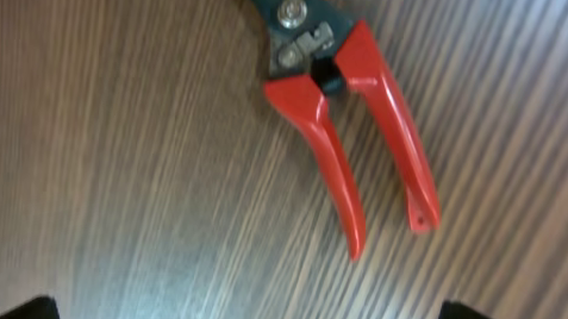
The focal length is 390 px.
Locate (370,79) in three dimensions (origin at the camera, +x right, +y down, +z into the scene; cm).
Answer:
(3.6, -3.3, 16.6)

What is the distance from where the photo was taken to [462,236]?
20.1cm

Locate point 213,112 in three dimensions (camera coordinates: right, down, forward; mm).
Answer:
(-34, -22, 183)

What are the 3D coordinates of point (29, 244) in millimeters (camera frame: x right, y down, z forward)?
(-140, 47, 197)

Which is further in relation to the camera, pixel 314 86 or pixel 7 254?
pixel 7 254

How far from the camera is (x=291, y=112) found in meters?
0.170

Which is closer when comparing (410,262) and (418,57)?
(418,57)

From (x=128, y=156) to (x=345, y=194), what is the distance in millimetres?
108

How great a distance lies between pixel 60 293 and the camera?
0.204m

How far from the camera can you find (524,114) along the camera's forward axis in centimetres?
18.7

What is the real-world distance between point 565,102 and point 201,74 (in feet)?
0.543

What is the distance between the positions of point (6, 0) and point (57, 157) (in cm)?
7.6

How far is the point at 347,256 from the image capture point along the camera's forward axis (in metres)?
0.202

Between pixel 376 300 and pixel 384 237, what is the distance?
1.45 inches

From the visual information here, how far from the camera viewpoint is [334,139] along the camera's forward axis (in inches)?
6.86

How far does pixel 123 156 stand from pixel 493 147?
0.178 meters

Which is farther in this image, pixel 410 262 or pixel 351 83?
pixel 410 262

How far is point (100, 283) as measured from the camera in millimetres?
203

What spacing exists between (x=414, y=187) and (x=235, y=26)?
10.8 cm

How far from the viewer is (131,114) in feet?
0.598

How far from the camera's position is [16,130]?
0.599 feet
